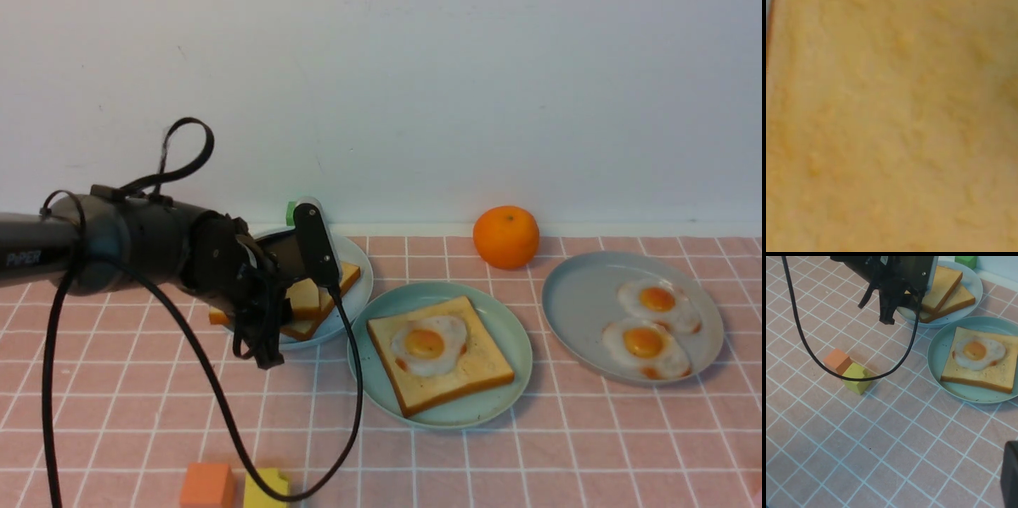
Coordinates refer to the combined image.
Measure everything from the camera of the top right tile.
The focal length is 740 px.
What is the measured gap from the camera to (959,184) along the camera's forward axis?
0.131 m

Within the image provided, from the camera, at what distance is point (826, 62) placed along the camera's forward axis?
0.142 meters

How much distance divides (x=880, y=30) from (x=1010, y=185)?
1.46 inches

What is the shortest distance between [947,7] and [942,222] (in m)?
0.039

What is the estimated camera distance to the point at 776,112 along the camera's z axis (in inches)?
5.80

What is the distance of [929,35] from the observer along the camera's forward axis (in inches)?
5.18

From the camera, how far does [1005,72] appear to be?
12.5 cm

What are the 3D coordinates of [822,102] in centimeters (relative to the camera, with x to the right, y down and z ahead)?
(-1.3, -0.4, 14.3)

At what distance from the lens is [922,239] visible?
0.136 meters

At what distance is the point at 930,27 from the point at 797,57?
0.028 meters

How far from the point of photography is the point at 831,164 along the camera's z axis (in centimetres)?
14.4

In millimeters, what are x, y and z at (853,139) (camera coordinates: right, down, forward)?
(-7, 2, 141)

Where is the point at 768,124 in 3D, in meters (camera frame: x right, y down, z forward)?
(-0.024, -0.001, 0.148)

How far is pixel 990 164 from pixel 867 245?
3.0 cm

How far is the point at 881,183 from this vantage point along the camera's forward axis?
5.48 inches

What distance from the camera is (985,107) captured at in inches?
5.01
